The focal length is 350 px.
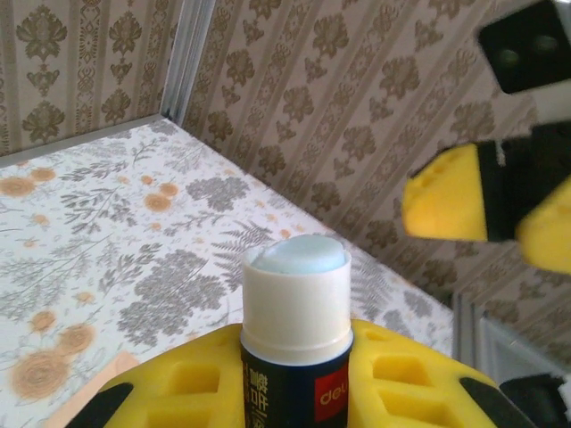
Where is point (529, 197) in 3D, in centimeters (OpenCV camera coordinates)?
(13.4, -1.0, 19.2)

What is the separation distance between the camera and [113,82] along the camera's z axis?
2.026ft

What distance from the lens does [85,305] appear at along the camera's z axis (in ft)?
1.26

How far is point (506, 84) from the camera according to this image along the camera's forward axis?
181 mm

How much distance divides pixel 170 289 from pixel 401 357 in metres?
0.42

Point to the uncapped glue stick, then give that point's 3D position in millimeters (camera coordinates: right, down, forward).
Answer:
[297,303], at (2, 16, 63)

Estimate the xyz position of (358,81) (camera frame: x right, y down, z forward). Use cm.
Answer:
(12.3, -23.6, 61.3)

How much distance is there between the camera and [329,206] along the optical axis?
0.74m

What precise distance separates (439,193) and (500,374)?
0.57m

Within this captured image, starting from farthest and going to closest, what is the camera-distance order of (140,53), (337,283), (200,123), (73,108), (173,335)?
(200,123)
(140,53)
(73,108)
(173,335)
(337,283)

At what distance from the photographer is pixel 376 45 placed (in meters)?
0.58

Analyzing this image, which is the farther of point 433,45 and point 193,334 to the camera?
point 433,45

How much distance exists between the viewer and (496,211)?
202 millimetres

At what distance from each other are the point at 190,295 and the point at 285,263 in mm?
418

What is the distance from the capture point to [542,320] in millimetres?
659

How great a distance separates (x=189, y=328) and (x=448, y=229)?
13.17 inches

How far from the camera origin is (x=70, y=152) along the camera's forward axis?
0.55 metres

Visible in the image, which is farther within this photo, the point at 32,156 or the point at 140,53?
the point at 140,53
